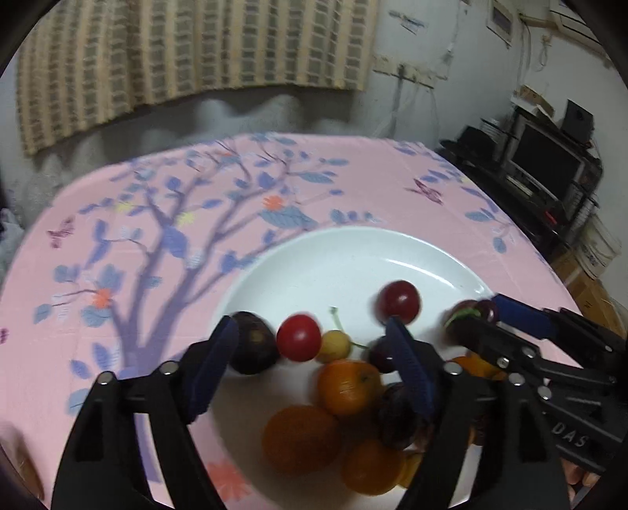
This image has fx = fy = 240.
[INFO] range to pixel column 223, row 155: 14.8 inches
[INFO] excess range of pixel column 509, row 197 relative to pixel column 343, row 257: 19.2 inches
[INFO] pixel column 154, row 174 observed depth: 13.0 inches
